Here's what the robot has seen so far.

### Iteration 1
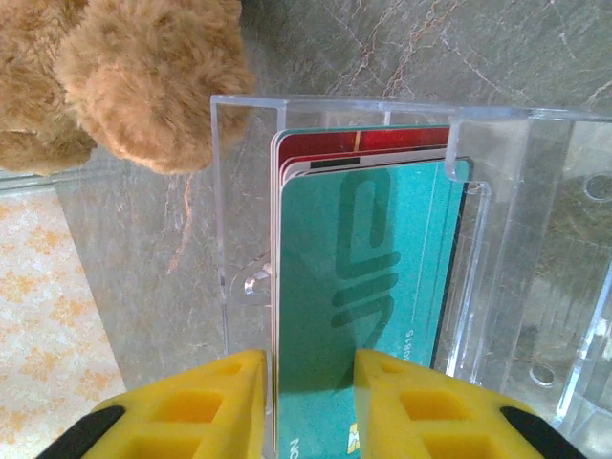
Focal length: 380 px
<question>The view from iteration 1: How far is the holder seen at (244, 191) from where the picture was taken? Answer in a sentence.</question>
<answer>The depth is 0.252 meters.</answer>
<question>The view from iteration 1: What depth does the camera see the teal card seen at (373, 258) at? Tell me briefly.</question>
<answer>0.093 meters from the camera.</answer>

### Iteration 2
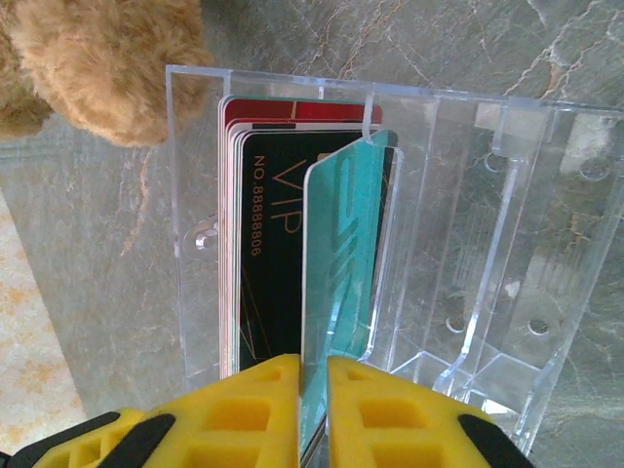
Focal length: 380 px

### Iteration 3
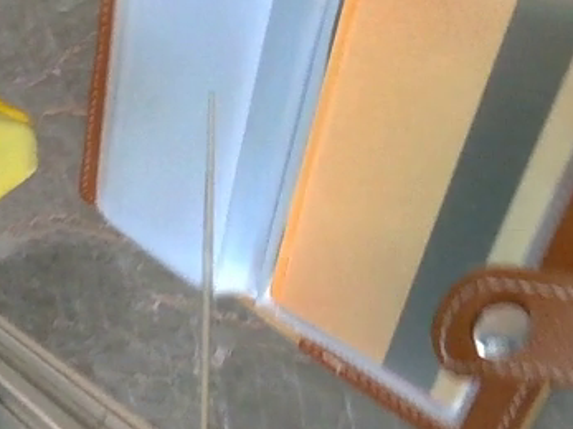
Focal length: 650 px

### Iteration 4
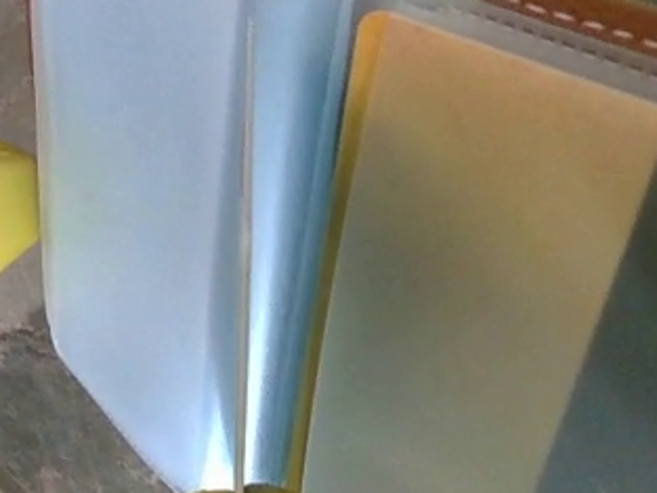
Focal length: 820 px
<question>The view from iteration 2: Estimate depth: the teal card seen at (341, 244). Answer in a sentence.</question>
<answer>The teal card seen at (341, 244) sits about 0.099 meters away.</answer>
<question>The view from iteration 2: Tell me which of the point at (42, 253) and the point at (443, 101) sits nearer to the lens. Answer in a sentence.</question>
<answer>The closer one is the point at (443, 101).</answer>
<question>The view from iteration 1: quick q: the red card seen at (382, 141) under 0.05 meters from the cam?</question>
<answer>No.</answer>
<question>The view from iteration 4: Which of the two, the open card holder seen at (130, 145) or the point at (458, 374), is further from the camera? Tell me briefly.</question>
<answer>The open card holder seen at (130, 145).</answer>
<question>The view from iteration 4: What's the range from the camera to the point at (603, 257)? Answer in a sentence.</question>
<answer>Its depth is about 0.083 meters.</answer>
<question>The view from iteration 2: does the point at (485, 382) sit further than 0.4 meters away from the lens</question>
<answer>No.</answer>
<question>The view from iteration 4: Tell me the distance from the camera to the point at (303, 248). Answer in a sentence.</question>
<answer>The camera is 0.110 meters from the point at (303, 248).</answer>
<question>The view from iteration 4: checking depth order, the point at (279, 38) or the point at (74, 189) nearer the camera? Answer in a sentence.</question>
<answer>The point at (279, 38) is in front.</answer>
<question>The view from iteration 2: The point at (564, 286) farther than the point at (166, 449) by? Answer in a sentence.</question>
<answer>The point at (564, 286) sits 0.084 meters further back.</answer>
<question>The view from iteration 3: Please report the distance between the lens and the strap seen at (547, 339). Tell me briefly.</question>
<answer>Looks like 0.113 meters.</answer>
